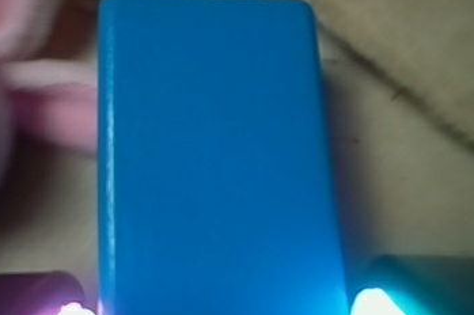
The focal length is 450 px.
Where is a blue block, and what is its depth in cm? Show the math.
Position in the image: (211, 219)
Endpoints: (99, 231), (338, 226)
Apparent span = sqrt((338 - 99)**2 + (231 - 226)**2) = 239 px
True span ~ 3.0 cm
Distance = focal length * true span / apparent span = 450 * 3.0 / 239 = 5.6 cm
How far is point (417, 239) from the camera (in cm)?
7.3
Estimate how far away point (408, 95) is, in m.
0.078
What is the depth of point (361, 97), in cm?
8.0
